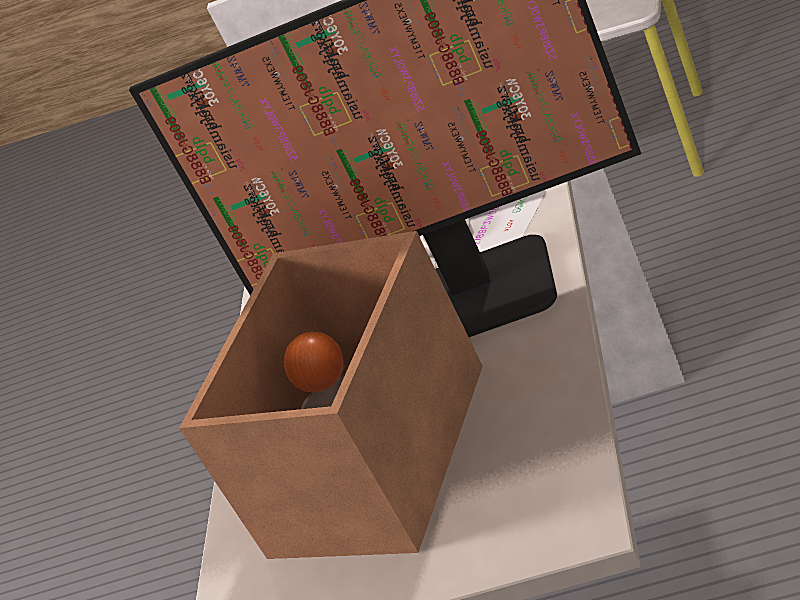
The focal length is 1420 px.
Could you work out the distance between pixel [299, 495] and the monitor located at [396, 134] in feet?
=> 1.5 ft
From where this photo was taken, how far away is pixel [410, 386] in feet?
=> 5.3 ft
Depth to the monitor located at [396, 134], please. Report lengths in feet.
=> 5.8 ft
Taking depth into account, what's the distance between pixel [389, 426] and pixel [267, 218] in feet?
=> 1.3 ft
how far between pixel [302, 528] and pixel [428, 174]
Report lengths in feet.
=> 1.6 ft
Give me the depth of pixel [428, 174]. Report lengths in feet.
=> 5.9 ft
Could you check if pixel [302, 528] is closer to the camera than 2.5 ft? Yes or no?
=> no
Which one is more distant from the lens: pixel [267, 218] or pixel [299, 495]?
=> pixel [267, 218]
